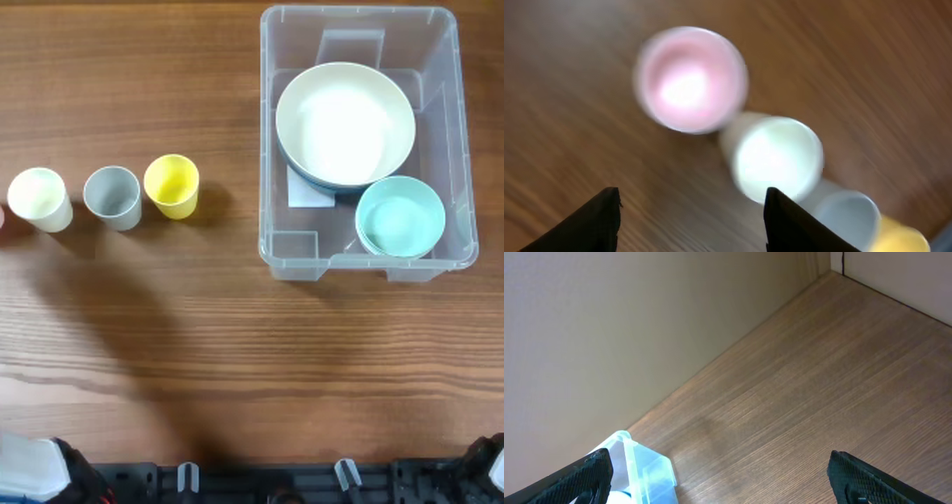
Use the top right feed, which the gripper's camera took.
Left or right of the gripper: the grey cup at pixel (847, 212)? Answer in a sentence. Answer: From the hand's current position, the grey cup at pixel (847, 212) is to the right.
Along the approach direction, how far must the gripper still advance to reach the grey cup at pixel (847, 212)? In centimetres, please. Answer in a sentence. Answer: In the gripper's forward direction, the gap from the tips to the grey cup at pixel (847, 212) measures 12.7cm.
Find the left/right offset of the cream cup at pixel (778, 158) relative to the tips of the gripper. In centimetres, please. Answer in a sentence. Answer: The side-to-side move that centers the gripper on the cream cup at pixel (778, 158) is 7.4cm to the right.
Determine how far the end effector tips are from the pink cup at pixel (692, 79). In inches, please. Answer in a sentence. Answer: From the end effector fingertips to the pink cup at pixel (692, 79) it is 7.6in.
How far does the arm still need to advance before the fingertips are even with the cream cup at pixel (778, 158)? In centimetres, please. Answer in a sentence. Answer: The along-axis distance from the fingertips to the cream cup at pixel (778, 158) works out to 11.5cm.
